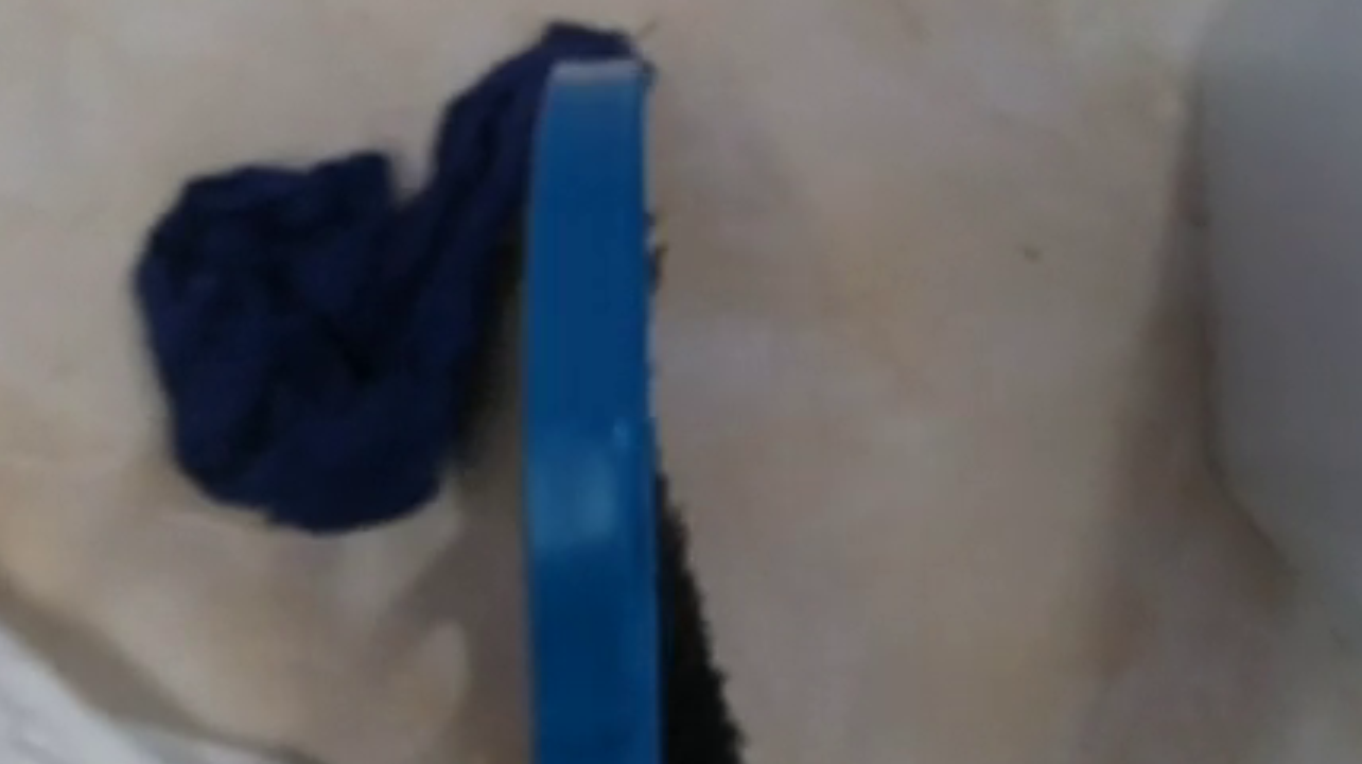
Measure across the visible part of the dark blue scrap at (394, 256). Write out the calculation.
Real size ≈ 3.5 cm
Opposite edges: (215, 176), (502, 305)
Size in the image = √((502 − 215)² + (305 − 176)²) = 315 px
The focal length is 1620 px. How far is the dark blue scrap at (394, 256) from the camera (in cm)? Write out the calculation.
Distance = focal length × real size / size in the image = 1620 × 3.5 / 315 = 18.0 cm
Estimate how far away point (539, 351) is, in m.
0.119
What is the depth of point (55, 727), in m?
0.167
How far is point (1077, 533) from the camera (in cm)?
22.0
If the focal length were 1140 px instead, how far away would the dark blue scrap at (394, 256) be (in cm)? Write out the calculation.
Distance = focal length × real size / size in the image = 1140 × 3.5 / 315 = 12.7 cm
